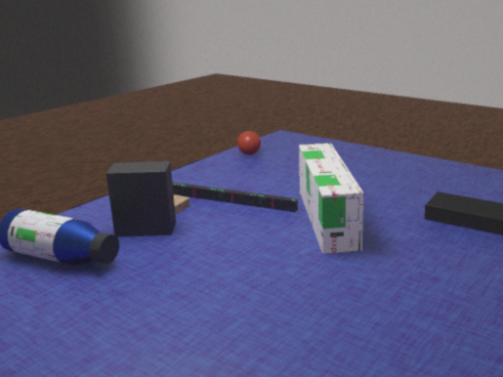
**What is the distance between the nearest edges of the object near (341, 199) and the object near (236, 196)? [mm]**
10

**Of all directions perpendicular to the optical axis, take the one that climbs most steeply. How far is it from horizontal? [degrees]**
69

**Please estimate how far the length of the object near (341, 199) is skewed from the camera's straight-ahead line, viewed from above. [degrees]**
2

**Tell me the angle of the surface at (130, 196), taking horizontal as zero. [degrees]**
90

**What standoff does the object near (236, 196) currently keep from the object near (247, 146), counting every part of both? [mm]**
167

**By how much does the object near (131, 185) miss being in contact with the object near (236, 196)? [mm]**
76

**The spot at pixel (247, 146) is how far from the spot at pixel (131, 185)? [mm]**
303

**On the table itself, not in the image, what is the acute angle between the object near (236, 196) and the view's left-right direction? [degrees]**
26

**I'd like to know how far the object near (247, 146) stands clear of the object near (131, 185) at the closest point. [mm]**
254

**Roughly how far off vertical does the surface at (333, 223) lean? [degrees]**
0

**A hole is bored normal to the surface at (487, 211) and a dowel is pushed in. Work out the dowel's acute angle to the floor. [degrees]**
89

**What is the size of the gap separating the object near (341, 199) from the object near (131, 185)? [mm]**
161

